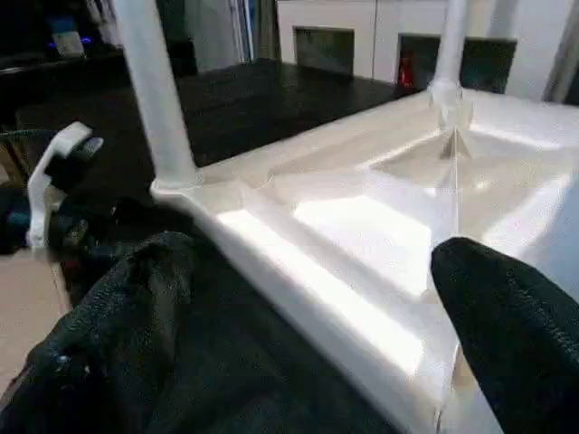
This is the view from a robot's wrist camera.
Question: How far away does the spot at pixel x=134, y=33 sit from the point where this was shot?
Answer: Depth: 31.7 cm.

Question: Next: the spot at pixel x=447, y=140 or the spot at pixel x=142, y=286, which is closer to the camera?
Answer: The spot at pixel x=142, y=286 is nearer the lens.

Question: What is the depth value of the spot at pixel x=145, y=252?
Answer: 8.0 cm or so.

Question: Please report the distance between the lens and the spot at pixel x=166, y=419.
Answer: That's 21.3 cm.

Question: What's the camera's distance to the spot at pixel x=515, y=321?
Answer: 6.4 cm or so.

